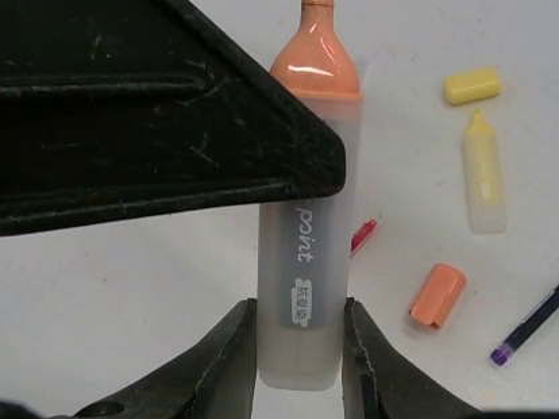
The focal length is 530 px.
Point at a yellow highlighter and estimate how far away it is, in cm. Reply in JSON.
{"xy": [486, 202], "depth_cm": 36.2}
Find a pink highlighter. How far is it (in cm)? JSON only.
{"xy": [303, 272], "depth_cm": 13.0}
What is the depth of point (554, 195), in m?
0.37
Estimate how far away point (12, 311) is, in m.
0.42
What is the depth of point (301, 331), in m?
0.14
